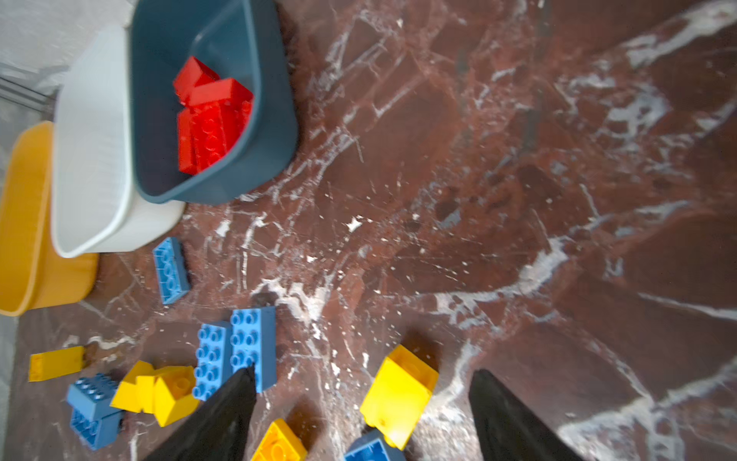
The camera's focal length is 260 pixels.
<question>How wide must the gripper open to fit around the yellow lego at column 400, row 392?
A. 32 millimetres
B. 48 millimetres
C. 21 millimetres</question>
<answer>A.</answer>
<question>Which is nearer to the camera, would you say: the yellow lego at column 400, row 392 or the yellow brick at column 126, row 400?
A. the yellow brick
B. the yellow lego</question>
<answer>B.</answer>
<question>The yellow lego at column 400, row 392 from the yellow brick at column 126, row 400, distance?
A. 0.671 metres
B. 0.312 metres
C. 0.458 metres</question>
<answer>B.</answer>
